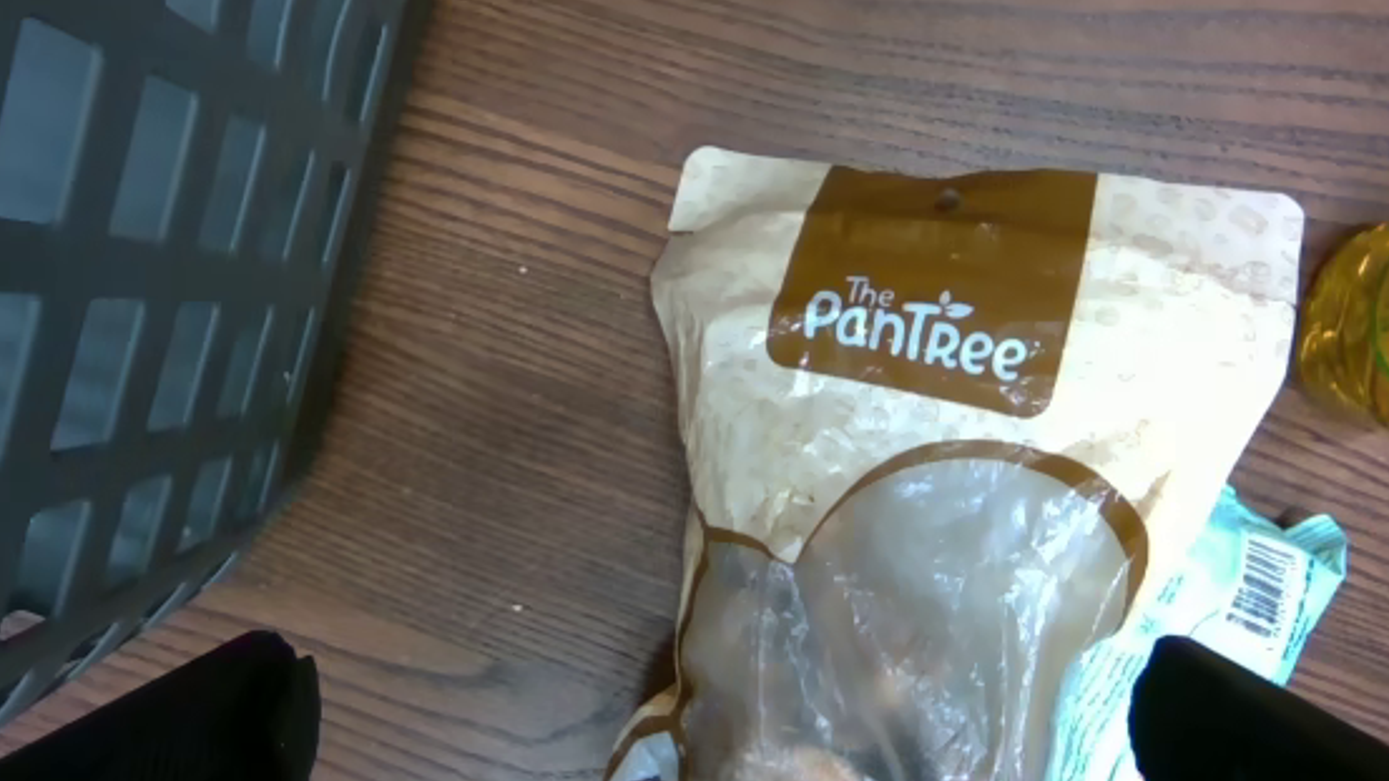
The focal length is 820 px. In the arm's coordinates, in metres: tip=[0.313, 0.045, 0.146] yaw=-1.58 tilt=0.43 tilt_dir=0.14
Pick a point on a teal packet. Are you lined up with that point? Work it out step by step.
Teal packet: pixel (1249, 593)
Where the gripper would land: (722, 514)
Gap right in the image: about 0.140 m
Gap up in the image: about -0.022 m
Image right, in the arm's axes = (cos(yaw), sin(yaw)) = (cos(-1.58), sin(-1.58)) = (-0.009, -1.000)
Image up, in the arm's axes = (-sin(yaw), cos(yaw)) = (1.000, -0.009)
Move = gap right * image right + gap up * image up = 0.140 * (-0.009, -1.000) + (-0.022) * (1.000, -0.009) = (-0.023, -0.140) m
New position = tip + move = (0.313, 0.045) + (-0.023, -0.140) = (0.290, -0.095) m
Distance to move = sqrt((-0.023)^2 + (-0.140)^2) = 0.142 m
Lined up (within 0.02 m)? 0.142 >= 0.02, so no
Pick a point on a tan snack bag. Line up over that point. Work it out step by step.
Tan snack bag: pixel (980, 350)
Where the gripper would land: (722, 514)
Gap right in the image: about 0.062 m
Gap up in the image: about 0.042 m
Image right, in the arm's axes = (cos(yaw), sin(yaw)) = (cos(-1.58), sin(-1.58)) = (-0.009, -1.000)
Image up, in the arm's axes = (-sin(yaw), cos(yaw)) = (1.000, -0.009)
Move = gap right * image right + gap up * image up = 0.062 * (-0.009, -1.000) + 0.042 * (1.000, -0.009) = (0.041, -0.062) m
New position = tip + move = (0.313, 0.045) + (0.041, -0.062) = (0.354, -0.017) m
Distance to move = sqrt(0.041^2 + (-0.062)^2) = 0.074 m
Already lined up (within 0.02 m)? 0.074 >= 0.02, so no
